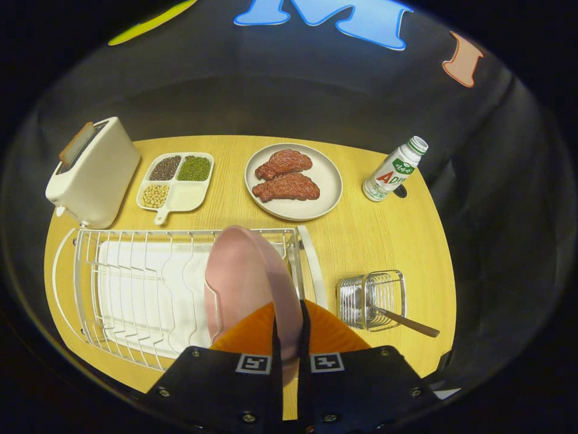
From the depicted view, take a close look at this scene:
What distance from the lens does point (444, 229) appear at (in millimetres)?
673

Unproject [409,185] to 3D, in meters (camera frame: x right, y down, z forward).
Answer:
(0.341, -0.105, 0.480)

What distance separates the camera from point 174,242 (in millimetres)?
294

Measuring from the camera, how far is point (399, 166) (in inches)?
12.24

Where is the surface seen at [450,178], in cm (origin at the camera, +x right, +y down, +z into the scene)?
(67.7, -19.5, 60.8)

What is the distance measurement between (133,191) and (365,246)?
51.6cm

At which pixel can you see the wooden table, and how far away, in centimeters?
(382,241), 37.5 centimeters

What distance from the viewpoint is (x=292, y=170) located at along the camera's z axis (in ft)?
1.341

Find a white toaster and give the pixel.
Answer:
[93,172]

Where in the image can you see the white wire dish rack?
(80, 271)

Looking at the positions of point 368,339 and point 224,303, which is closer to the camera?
point 224,303

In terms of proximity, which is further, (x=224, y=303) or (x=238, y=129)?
(x=238, y=129)

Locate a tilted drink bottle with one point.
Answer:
(395, 169)

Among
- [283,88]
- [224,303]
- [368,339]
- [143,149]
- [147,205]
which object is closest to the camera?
[224,303]

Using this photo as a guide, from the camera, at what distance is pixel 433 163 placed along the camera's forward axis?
1.910ft

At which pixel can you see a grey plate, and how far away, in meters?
(328, 187), 0.406 meters

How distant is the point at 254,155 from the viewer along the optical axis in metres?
0.393

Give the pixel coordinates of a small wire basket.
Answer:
[372,283]

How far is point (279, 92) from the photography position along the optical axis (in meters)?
0.360

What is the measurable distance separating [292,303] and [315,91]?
0.462 metres

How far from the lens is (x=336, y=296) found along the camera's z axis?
0.306m

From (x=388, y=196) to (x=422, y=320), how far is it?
1.147 feet

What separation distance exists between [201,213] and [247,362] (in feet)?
1.066
